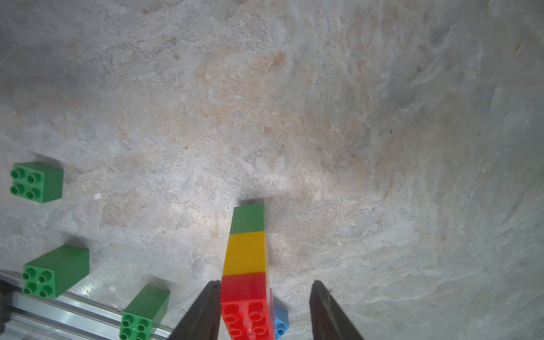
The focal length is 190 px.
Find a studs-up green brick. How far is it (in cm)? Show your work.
Pixel: (51, 273)
Opposite edges: (46, 253), (65, 290)
Apparent span = √((65 − 46)² + (290 − 253)²) = 42 px
Physical span ≈ 4.4 cm
Distance from the camera = focal length × physical span ÷ apparent span = 190 × 4.4 ÷ 42 = 19.9 cm
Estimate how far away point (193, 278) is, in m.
0.233
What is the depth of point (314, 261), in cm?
22.4
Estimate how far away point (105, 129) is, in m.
0.204
